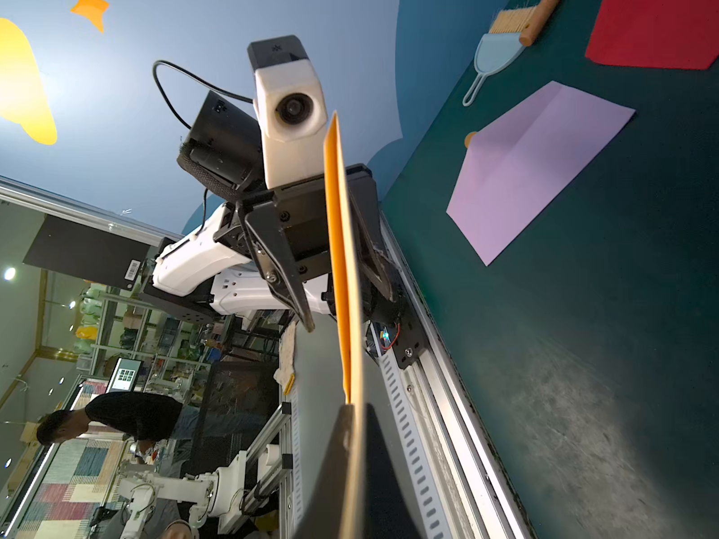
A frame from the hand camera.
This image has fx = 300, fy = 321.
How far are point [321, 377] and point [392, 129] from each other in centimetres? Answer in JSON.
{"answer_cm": 56.8}
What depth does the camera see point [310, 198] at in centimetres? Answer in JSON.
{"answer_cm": 19.6}
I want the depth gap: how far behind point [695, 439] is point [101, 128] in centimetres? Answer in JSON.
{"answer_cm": 31.4}
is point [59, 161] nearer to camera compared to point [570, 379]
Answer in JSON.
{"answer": false}
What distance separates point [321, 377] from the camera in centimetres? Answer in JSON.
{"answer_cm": 74.6}
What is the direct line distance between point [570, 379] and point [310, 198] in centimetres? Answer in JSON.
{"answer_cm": 30.6}
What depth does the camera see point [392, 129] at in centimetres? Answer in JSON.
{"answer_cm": 67.1}
